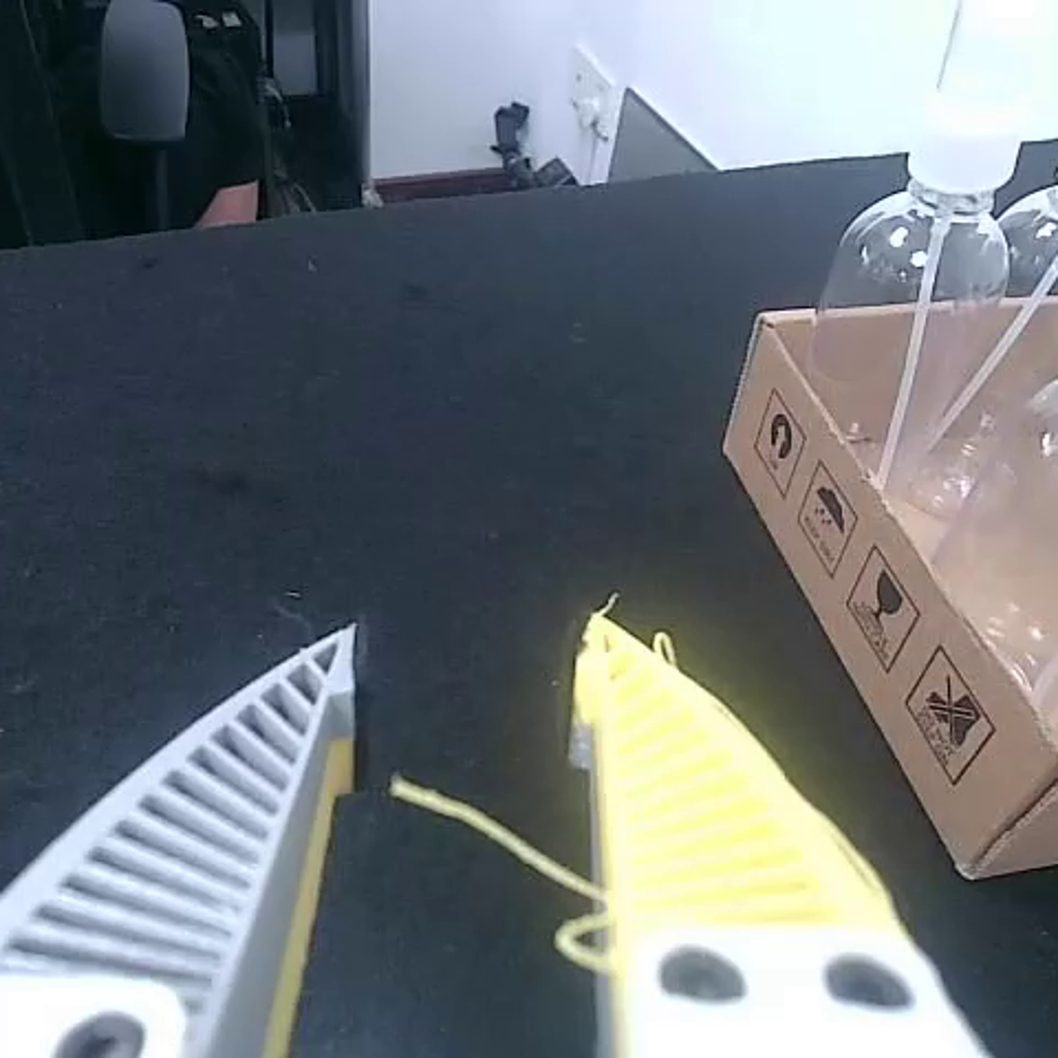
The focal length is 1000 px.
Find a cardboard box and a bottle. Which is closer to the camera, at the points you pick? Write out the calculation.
Cardboard box: pixel (1023, 794), depth ≈ 18.4 cm
Bottle: pixel (926, 247), depth ≈ 22.1 cm
Compare the depths: 18.4 < 22.1
Closer: cardboard box
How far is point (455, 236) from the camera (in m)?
0.439
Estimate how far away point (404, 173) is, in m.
1.488
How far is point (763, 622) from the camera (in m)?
0.286
